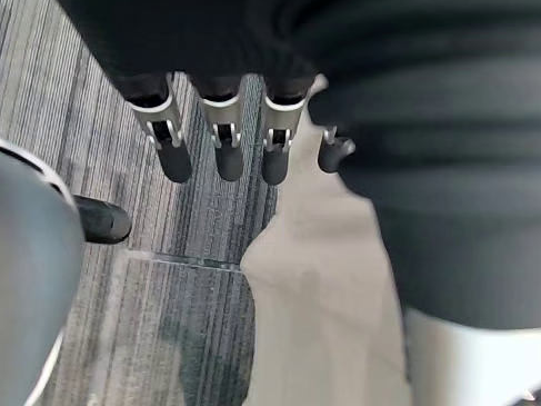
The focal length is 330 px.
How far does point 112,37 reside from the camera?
76mm

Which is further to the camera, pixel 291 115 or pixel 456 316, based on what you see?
pixel 291 115

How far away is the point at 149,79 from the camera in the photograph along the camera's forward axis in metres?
0.104

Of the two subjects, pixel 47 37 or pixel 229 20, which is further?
pixel 47 37

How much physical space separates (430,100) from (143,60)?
64 mm

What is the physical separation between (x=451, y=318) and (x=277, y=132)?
112mm

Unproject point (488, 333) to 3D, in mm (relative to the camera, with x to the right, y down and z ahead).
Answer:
(40, 24, 63)

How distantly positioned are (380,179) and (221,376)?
63.6 centimetres

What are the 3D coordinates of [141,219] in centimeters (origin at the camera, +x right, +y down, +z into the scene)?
(-22.3, 2.9, 56.8)

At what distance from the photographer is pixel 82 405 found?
503 millimetres

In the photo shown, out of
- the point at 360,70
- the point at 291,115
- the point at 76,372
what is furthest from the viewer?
the point at 76,372

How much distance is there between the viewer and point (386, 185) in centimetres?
6.3

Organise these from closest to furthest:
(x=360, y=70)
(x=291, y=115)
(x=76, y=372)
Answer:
(x=360, y=70) < (x=291, y=115) < (x=76, y=372)

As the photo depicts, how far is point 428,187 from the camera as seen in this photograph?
2.30 inches

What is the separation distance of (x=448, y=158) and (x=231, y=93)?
3.87 inches

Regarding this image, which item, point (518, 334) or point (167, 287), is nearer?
point (518, 334)

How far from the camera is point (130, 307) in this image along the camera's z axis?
0.546 meters

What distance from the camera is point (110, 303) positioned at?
0.534 meters

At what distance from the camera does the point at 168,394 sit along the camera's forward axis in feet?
1.823

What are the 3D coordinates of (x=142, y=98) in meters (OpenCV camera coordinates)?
(-0.045, -0.037, 0.119)

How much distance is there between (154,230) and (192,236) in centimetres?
6.7

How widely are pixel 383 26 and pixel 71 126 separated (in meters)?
0.602

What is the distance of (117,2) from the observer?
66 millimetres
